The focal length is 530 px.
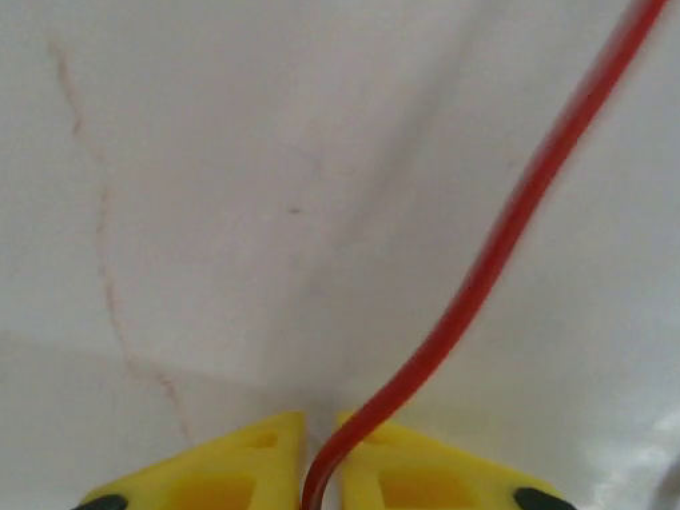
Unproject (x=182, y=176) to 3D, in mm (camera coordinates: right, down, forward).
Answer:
(-28, -14, 92)

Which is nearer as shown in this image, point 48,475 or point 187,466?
point 187,466

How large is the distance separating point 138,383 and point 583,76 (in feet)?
0.309

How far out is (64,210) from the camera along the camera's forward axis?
97mm

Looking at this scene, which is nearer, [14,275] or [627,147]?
[627,147]

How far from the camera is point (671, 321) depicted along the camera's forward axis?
0.269 feet

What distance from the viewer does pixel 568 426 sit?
3.46 inches

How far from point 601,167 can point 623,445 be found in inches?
1.76

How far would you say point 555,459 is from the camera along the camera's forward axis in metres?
0.090

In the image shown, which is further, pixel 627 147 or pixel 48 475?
pixel 48 475

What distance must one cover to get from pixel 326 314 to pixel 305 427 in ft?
0.063

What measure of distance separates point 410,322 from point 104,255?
0.058 m

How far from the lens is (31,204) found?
9.8cm

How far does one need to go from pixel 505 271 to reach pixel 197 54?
6.2cm

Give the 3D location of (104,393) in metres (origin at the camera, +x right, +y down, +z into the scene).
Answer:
(-0.047, 0.028, 0.103)

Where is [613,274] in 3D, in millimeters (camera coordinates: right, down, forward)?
(42, 3, 82)

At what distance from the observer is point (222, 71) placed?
3.41 inches

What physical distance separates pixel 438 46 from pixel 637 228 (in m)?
0.041

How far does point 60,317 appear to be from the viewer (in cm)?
10.2

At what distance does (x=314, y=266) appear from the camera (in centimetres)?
9.0

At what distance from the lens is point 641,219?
80 mm
